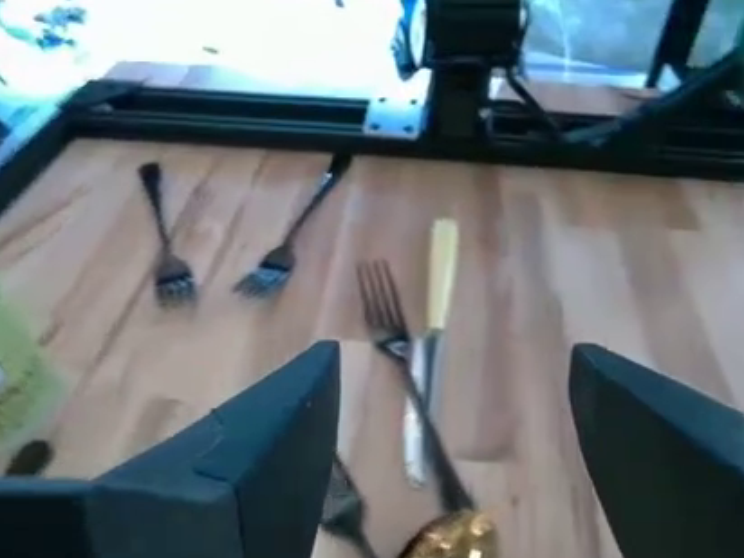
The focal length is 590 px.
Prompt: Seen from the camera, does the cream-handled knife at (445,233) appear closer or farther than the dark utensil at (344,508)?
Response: Farther.

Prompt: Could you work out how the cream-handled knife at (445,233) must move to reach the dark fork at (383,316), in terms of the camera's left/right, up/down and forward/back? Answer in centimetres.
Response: Left by 4.8 cm, down by 6.2 cm and back by 5.9 cm.

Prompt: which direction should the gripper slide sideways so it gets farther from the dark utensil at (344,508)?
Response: Right.

